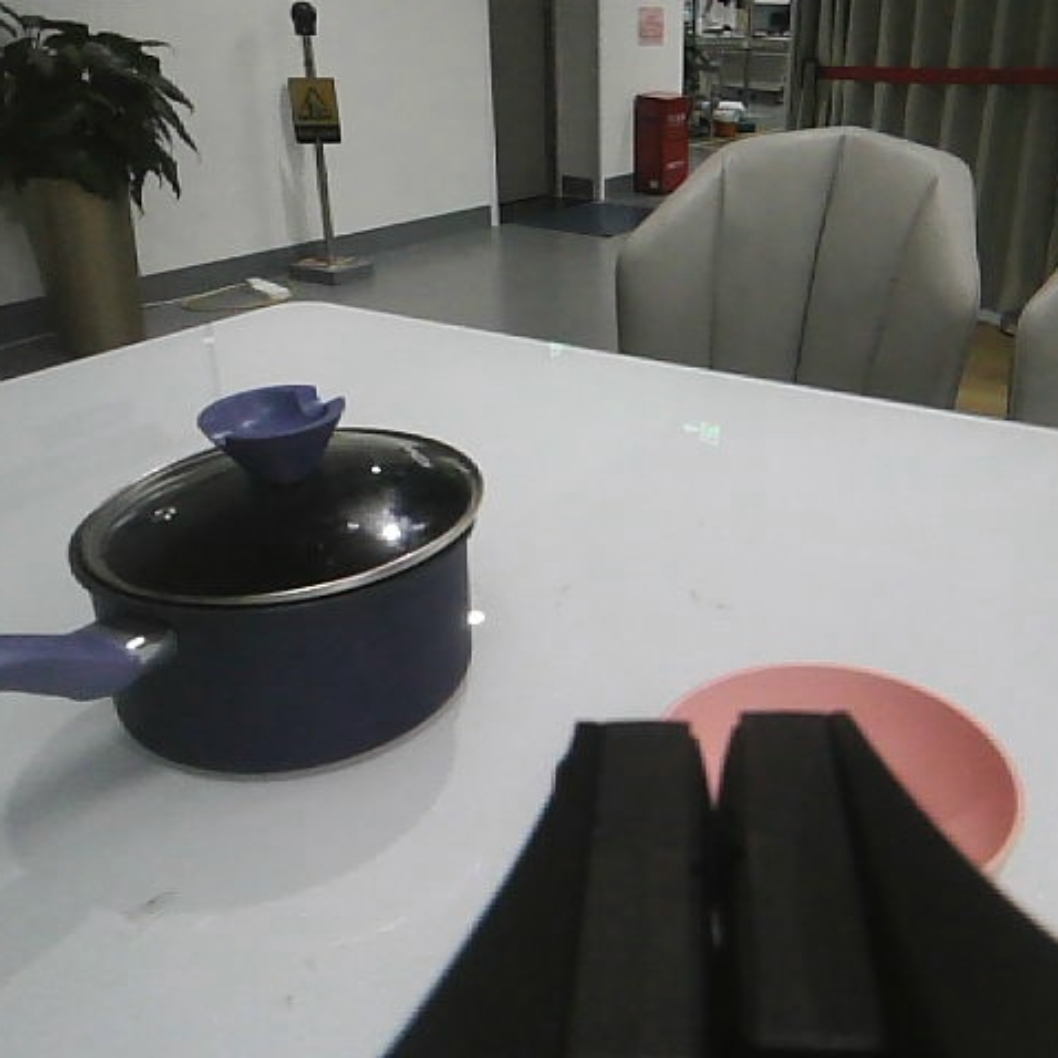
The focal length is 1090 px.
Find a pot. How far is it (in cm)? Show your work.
Position in the image: (275, 581)
Opposite edges: (89, 515), (467, 661)
Span in pixels = √((467 − 89)² + (661 − 515)²) = 405 px
Real span ≈ 17.6 cm
Depth = focal length × real span / span in pixels = 1090 × 17.6 / 405 = 47.4 cm
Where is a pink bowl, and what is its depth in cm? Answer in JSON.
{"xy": [944, 758], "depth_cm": 43.1}
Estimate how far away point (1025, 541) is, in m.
0.704
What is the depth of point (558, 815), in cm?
9.4
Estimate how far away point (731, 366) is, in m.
1.489
